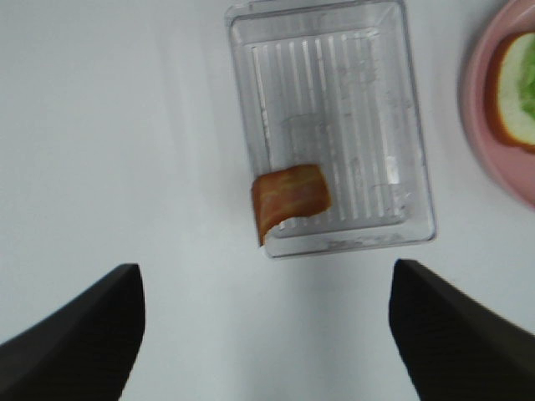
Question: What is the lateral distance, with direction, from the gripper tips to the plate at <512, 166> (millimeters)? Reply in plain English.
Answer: The TCP must translate sideways to align with the plate at <512, 166>, by 211 mm right.

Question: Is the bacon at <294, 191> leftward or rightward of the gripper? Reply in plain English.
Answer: Measured against the claw, the bacon at <294, 191> lies right.

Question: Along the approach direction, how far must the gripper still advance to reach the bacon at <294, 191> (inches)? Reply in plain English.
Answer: The approach-axis offset between the TCP and the bacon at <294, 191> is 9 in.

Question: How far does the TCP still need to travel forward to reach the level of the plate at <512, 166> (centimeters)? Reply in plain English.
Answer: To be level with the plate at <512, 166>, the gripper must still advance 23 cm.

